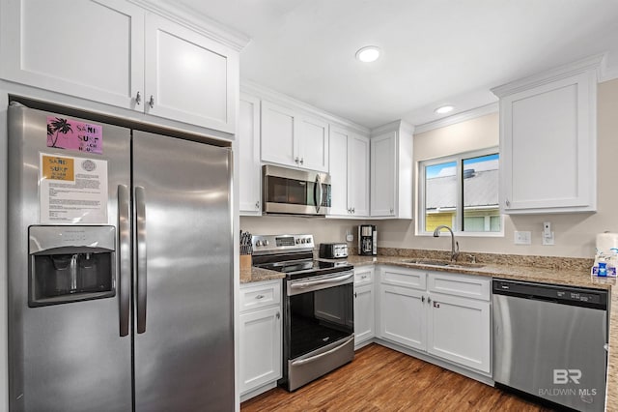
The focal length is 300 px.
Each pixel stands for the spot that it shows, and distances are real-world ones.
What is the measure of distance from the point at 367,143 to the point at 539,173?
1.79m

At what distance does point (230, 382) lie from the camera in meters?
1.70

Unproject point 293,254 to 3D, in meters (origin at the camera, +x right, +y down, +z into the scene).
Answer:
(-0.16, 0.50, 3.08)

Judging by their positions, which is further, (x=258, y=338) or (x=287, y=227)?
(x=287, y=227)

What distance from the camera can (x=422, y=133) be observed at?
141 inches

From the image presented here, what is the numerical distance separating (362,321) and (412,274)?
0.69 m

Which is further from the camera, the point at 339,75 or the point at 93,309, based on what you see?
the point at 339,75

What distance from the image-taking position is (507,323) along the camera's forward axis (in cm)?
226

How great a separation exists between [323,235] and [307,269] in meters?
0.97

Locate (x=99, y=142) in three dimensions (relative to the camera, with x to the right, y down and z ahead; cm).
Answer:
(-91, -28, 133)

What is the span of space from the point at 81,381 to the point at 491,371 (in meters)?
2.66

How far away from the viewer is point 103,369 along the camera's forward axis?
1.30 meters

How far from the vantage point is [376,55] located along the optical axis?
2.09 meters

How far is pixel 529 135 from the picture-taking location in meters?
2.42

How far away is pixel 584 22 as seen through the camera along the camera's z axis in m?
1.77

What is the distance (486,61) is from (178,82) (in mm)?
2079

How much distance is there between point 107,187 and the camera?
1.33 metres

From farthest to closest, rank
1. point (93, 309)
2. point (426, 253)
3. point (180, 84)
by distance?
point (426, 253) > point (180, 84) > point (93, 309)

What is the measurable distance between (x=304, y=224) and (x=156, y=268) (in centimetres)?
199

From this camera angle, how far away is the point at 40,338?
117cm

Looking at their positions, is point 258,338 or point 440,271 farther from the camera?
point 440,271

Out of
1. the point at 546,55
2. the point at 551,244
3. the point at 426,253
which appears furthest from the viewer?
the point at 426,253

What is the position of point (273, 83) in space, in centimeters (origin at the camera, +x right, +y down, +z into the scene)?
(-30, -103, 256)
